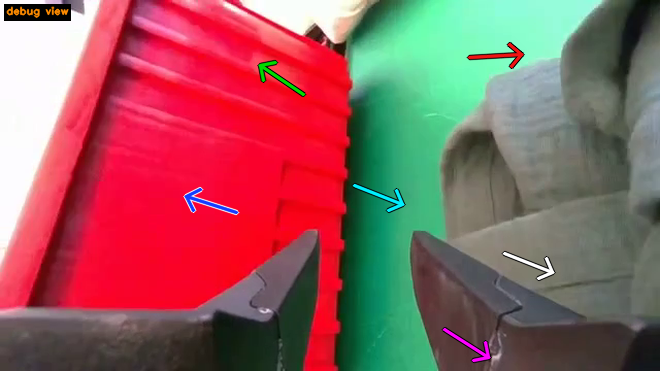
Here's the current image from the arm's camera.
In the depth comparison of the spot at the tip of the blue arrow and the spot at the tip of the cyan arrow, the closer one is the spot at the tip of the blue arrow.
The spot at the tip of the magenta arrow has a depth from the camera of 6.1cm.
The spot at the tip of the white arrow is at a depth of 11.5cm.
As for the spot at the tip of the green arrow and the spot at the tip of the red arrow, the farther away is the spot at the tip of the green arrow.
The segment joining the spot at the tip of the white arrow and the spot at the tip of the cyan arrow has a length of 15.1cm.
